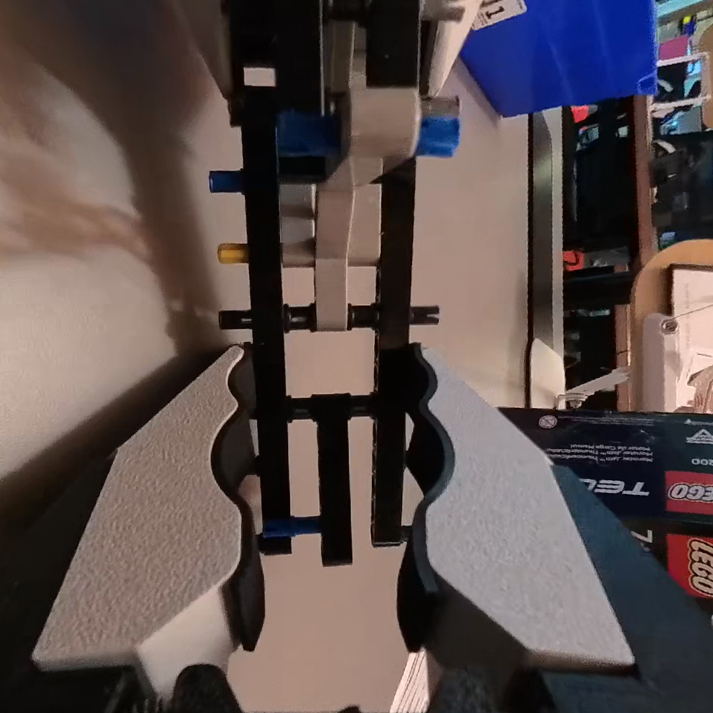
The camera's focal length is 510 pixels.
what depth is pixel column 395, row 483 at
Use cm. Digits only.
13.8
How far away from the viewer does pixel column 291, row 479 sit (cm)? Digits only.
16.8
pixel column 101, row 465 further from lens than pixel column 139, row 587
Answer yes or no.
Yes
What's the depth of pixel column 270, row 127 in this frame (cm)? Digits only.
11.1
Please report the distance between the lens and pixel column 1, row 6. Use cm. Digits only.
10.3
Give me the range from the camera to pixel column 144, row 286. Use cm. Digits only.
12.5
